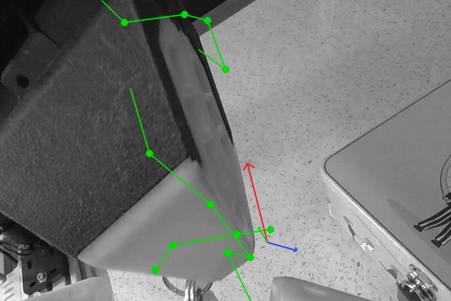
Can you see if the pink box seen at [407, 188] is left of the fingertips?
no
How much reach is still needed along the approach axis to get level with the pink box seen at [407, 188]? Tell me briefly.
I'd say 164 mm.
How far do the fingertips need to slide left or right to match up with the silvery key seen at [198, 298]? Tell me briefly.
2 mm right or so.
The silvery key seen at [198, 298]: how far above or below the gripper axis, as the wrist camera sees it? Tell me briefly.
Looks like 3 mm down.
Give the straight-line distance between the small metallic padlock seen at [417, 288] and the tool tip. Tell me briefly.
About 242 mm straight-line.
